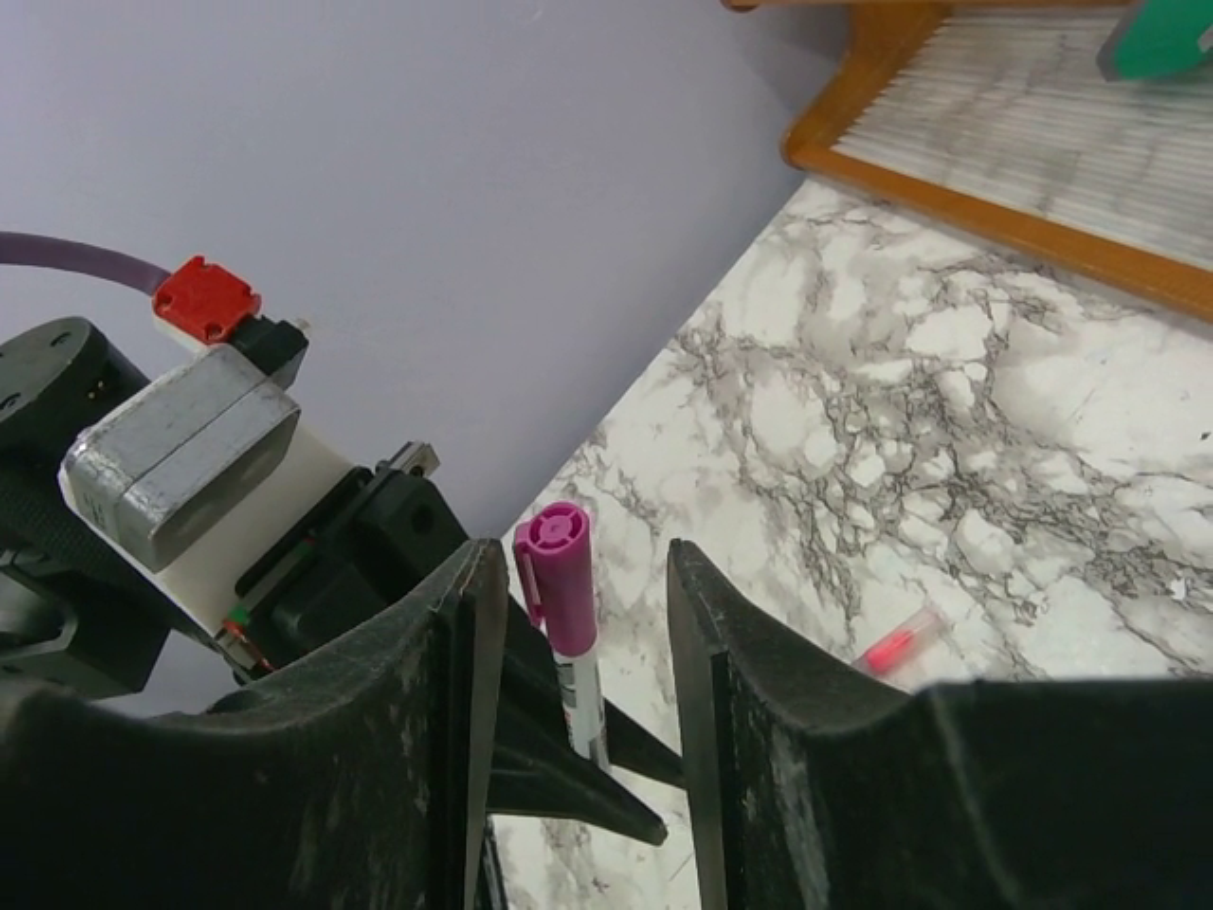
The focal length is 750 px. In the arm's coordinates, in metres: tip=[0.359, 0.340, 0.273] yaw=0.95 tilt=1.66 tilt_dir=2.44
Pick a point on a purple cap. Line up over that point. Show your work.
Purple cap: pixel (550, 541)
Spot straight below the gripper: (583, 557)
Error right in the image ≈ 0.003 m
Error up in the image ≈ -0.005 m (as if seen from straight overhead; perspective puts the point's pixel above the landing spot)
Image right, in the arm's axes = (cos(yaw), sin(yaw)) = (cos(0.95), sin(0.95)) = (0.582, 0.813)
Image up, in the arm's axes = (-sin(yaw), cos(yaw)) = (-0.813, 0.582)
Move = error right × image right + error up × image up = 0.003 × (0.582, 0.813) + (-0.005) × (-0.813, 0.582) = (0.006, 0.000) m
New position = tip + move = (0.359, 0.340) + (0.006, 0.000) = (0.365, 0.340) m
Distance to move = √(0.006² + 0.000²) = 0.006 m
Lined up already (within 0.02 m)? 0.006 < 0.02, so yes
